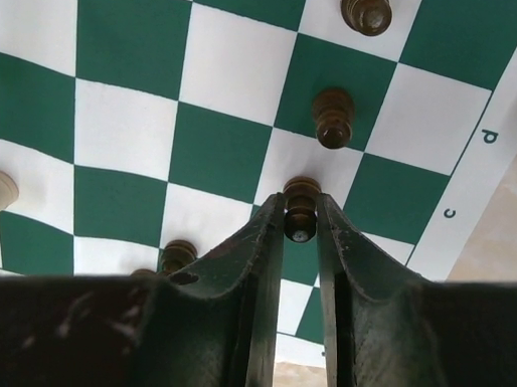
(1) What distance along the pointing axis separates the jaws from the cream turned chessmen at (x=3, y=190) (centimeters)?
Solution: Approximately 1.1 centimeters
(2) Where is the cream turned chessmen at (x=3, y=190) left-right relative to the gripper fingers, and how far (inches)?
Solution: 4.9 inches to the left
